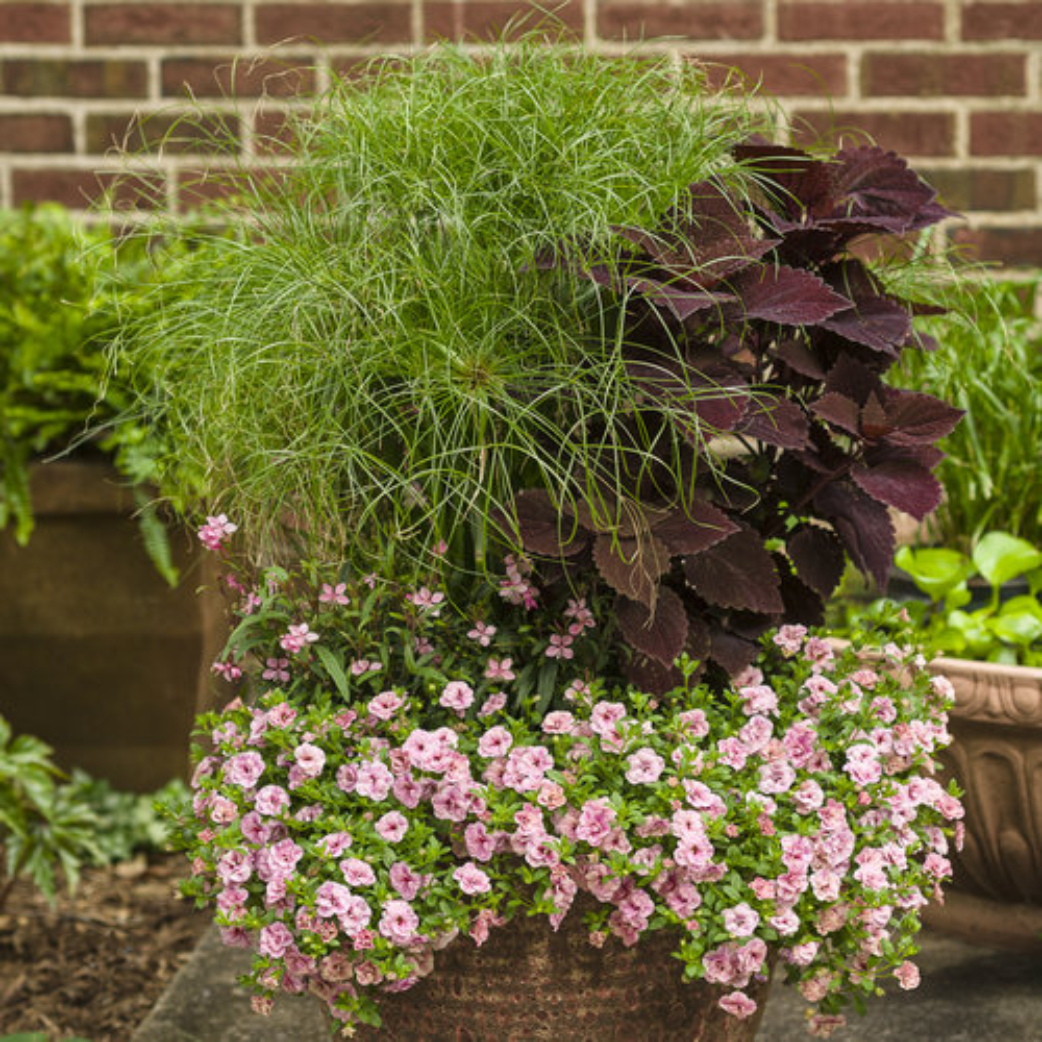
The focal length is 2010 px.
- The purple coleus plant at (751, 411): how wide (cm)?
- That'd be about 34.6cm.
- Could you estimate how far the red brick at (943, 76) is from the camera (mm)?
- It's roughly 2465mm from the lens.
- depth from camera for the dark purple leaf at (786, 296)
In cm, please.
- Maybe 153.4cm.
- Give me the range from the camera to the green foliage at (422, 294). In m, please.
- 1.580m.
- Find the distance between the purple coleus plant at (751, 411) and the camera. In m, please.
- 1.550m, roughly.
